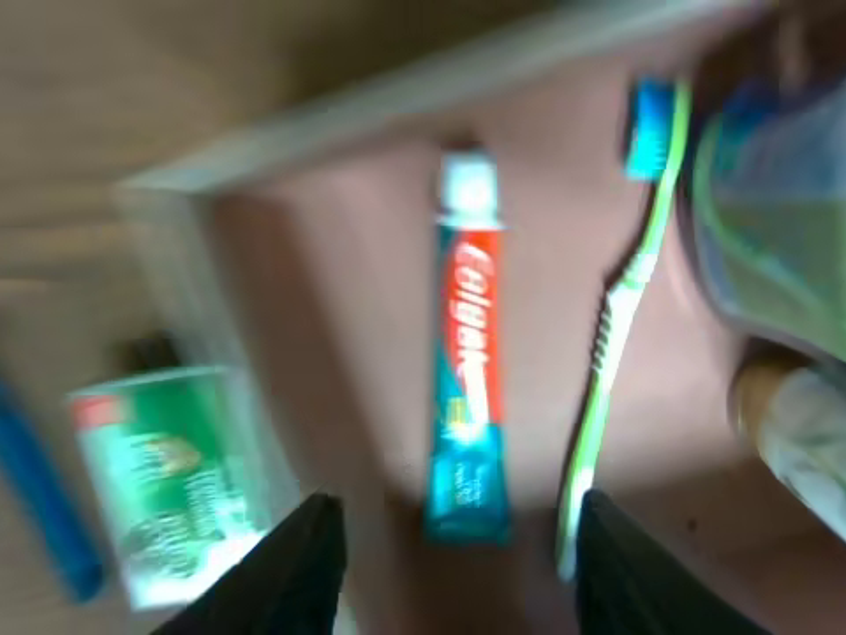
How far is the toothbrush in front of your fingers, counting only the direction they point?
Roughly 11.6 cm.
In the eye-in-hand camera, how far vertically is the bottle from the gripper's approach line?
4.1 cm up relative to the gripper axis.
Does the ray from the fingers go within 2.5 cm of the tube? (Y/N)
N
